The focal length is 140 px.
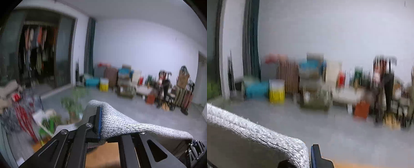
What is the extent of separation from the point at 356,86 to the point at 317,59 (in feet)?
2.80

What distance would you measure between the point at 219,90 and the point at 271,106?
44.63 inches

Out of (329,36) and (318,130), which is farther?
(329,36)

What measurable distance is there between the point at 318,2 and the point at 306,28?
0.60 m

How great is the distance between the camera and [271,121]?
5.608 feet

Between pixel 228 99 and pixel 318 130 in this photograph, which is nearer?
pixel 318 130

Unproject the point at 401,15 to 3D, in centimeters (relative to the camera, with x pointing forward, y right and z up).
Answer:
(199.1, 168.6, 137.8)

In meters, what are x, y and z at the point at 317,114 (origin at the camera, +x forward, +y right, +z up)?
(2.063, 0.106, -0.450)

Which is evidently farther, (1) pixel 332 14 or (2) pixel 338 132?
(1) pixel 332 14

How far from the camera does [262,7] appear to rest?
2.66m

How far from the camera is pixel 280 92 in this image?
2.37 m

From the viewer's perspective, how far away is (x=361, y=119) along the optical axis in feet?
6.54

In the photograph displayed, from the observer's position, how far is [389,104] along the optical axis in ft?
6.04

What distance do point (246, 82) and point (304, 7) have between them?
1.89m

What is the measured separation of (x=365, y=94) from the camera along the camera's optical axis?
2113 mm

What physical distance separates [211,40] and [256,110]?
5.082ft

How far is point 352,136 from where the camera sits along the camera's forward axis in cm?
152.2

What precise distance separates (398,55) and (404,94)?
0.70m

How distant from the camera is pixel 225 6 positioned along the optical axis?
1928mm

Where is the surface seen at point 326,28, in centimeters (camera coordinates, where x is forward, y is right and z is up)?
(242.9, 29.8, 102.9)

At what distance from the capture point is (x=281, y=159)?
0.09 meters
